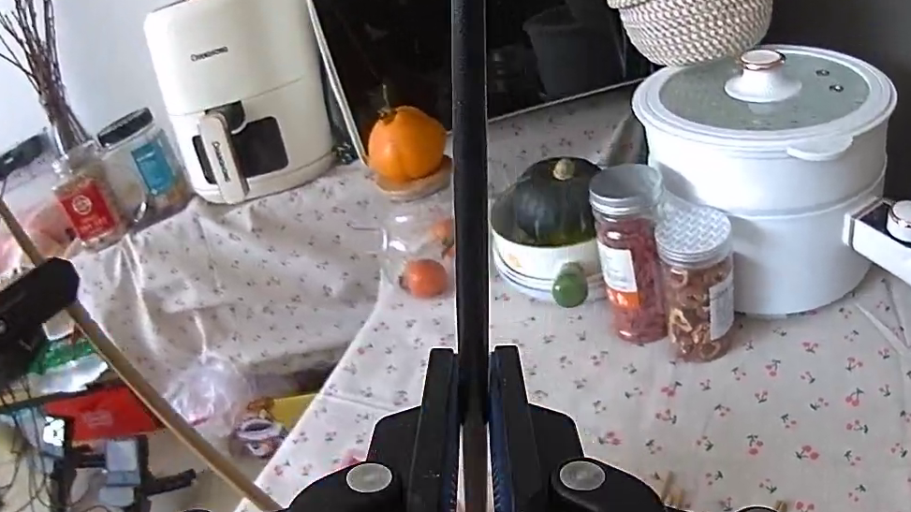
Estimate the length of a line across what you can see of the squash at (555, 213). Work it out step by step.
Physical span: about 8.7 cm
Edge pixels: (555, 158), (555, 245)
Apparent span = 245 - 158 = 87 px
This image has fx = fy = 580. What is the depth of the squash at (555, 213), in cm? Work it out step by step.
Depth = focal length * physical span / apparent span = 580 * 8.7 / 87 = 58.0 cm
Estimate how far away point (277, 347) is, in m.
0.778
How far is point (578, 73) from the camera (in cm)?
68.3
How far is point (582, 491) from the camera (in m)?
0.071
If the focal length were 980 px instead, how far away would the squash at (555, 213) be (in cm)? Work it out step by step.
Depth = focal length * physical span / apparent span = 980 * 8.7 / 87 = 98.0 cm
